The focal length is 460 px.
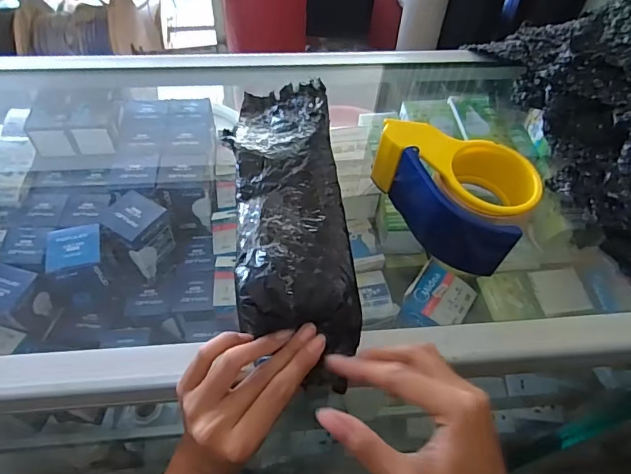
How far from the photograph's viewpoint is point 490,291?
0.51 m

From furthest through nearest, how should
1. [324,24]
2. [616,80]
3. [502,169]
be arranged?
[324,24] → [616,80] → [502,169]

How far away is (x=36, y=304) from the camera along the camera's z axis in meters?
0.46

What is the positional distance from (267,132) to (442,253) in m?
0.18

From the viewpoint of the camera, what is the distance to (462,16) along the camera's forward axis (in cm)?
132.4

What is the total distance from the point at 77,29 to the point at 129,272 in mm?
950

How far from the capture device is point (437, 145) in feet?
1.24

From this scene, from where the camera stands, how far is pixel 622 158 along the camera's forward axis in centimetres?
43.3

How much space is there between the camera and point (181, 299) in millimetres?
522

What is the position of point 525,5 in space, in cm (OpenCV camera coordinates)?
(61.6, -67.8, 133.5)

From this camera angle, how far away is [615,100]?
1.468 feet

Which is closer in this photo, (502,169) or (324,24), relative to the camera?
(502,169)

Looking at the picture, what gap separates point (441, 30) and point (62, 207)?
1.19 meters

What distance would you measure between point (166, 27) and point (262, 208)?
1.88 metres

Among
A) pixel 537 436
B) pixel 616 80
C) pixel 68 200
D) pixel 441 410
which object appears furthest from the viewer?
pixel 537 436

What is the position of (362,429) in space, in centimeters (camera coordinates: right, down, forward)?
(2.5, 10.3, 24.5)

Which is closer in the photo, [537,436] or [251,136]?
[251,136]

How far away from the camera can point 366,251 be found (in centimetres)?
53.6

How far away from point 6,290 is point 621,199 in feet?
1.90

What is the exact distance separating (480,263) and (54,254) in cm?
40.2

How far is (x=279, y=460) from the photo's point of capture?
2.498 feet

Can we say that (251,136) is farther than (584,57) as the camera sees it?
No

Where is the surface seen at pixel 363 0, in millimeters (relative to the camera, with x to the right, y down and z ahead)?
(165, -801, 1546)
